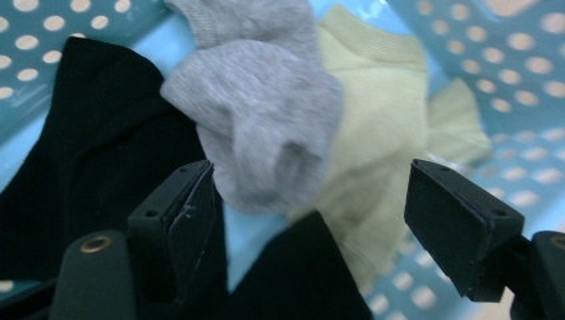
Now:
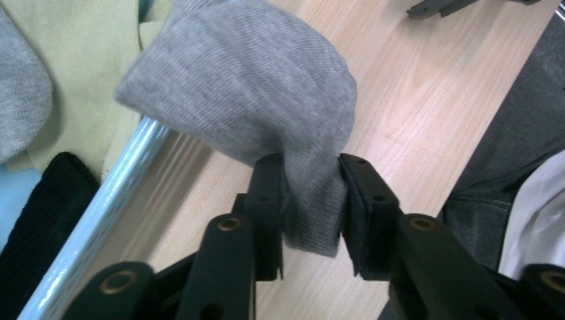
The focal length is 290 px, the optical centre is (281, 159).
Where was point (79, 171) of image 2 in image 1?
[326, 232]
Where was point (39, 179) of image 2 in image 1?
[282, 224]
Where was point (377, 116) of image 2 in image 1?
out of view
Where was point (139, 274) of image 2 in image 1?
on the gripper
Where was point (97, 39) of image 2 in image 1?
[378, 127]
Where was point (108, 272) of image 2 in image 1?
on the gripper
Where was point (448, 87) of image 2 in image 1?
out of view
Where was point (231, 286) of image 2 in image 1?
on the gripper
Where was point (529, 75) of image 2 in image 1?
out of view
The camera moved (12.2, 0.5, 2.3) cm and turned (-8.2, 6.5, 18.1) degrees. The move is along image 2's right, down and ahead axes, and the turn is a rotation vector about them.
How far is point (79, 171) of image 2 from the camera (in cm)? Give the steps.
Match in image 1: (326, 232)
Lens distortion: small
With the camera's turn undone = (326, 232) rotated by (8.2, -6.5, -18.1) degrees = (306, 177)
Shift in x = 306 - 79 = 227 px
Pixels from centre = 306 - 281 = 25 px
Depth = (focal length × move right - pixels from centre × move ahead) / shift = (290 × 12.2 - 25 × 2.3) / 227 = (3538 - 57.5) / 227 = 3480.5 / 227 = 15.3 cm
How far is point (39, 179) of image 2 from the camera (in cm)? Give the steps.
Match in image 1: (282, 224)
Lens distortion: small
With the camera's turn undone = (282, 224) rotated by (8.2, -6.5, -18.1) degrees = (263, 184)
Shift in x = 263 - 39 = 224 px
Pixels from centre = 263 - 281 = -18 px
Depth = (focal length × move right - pixels from centre × move ahead) / shift = (290 × 12.2 - (-18) × 2.3) / 224 = (3538 - (-41.4)) / 224 = 3579.4 / 224 = 16.0 cm
